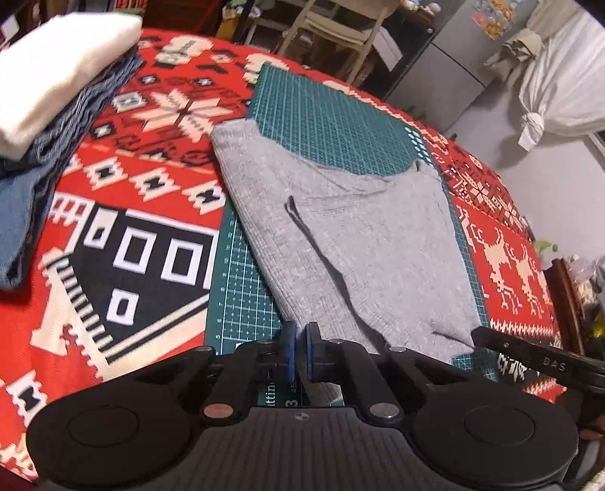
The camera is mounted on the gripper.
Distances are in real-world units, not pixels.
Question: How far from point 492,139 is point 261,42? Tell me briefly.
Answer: It comes to 62.2 inches.

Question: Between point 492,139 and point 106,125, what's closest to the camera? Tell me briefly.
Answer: Point 106,125 is closer to the camera.

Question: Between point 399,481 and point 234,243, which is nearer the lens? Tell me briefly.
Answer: Point 399,481, I think.

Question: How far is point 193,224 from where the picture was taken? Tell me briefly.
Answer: Estimated at 7.2 inches.

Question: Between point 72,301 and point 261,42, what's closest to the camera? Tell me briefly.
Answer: Point 72,301, I think.

